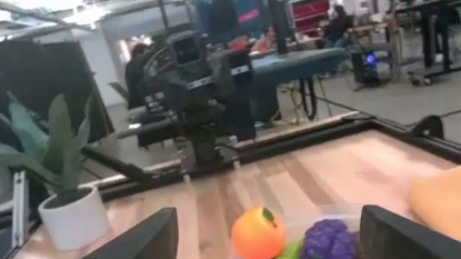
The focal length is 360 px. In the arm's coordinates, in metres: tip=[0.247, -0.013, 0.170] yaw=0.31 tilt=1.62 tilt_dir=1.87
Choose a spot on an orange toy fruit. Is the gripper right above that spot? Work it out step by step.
Orange toy fruit: pixel (258, 228)
Spot straight below the gripper: below the picture
Offset right in the picture: about -0.011 m
Offset up in the picture: about 0.214 m
Picture right, in the arm's axes = (cos(yaw), sin(yaw)) = (cos(0.31), sin(0.31)) = (0.952, 0.305)
Picture up, in the arm's axes = (-sin(yaw), cos(yaw)) = (-0.305, 0.952)
Move = offset right * picture right + offset up * picture up = -0.011 * (0.952, 0.305) + 0.214 * (-0.305, 0.952) = (-0.076, 0.200) m
Goal = tip + move = (0.247, -0.013) + (-0.076, 0.200) = (0.171, 0.187) m
Length of the move = sqrt((-0.076)^2 + 0.200^2) = 0.214 m
Lined up (within 0.02 m)? 0.214 >= 0.02, so no
